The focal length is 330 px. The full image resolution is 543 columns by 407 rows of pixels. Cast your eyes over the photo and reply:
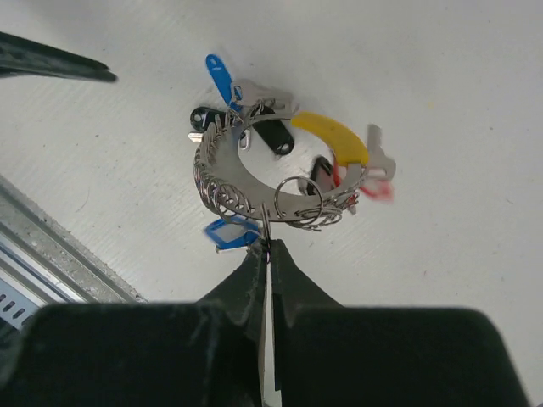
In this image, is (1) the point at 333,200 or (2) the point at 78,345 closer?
(2) the point at 78,345

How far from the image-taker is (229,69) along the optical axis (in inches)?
10.61

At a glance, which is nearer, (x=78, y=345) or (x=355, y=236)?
(x=78, y=345)

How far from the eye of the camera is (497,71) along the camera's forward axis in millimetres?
280

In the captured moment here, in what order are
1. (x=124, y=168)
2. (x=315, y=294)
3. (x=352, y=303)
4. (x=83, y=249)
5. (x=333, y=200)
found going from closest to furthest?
(x=315, y=294) → (x=333, y=200) → (x=124, y=168) → (x=83, y=249) → (x=352, y=303)

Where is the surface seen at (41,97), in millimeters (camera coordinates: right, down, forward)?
(-190, -90, 269)

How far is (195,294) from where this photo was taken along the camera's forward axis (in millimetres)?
338

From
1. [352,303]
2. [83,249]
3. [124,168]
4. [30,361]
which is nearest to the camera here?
[30,361]

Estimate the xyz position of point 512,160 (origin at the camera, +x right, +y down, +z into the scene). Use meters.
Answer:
(0.226, -0.043, 0.307)

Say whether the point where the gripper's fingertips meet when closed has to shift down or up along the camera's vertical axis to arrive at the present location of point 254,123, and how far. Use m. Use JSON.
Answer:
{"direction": "up", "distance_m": 0.086}

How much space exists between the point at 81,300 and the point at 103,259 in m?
0.058

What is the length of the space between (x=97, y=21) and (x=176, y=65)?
0.067m

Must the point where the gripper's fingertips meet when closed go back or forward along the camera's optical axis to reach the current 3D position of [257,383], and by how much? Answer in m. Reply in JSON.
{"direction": "back", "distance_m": 0.082}

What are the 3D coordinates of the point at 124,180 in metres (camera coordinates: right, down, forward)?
(-0.133, -0.023, 0.295)

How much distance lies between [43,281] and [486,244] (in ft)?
1.476

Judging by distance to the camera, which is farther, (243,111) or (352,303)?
(352,303)

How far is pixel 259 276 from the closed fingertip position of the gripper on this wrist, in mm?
52

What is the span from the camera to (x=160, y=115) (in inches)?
10.96

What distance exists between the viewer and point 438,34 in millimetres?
269

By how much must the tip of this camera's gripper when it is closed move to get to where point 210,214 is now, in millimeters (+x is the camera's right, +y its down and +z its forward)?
(-57, -10, 160)

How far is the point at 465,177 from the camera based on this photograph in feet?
1.020

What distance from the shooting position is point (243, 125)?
264mm

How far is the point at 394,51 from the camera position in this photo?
10.68 inches

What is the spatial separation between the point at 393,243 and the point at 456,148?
106 millimetres

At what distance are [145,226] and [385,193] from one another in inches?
9.02

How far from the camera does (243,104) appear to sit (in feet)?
0.884

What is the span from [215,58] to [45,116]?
0.151m
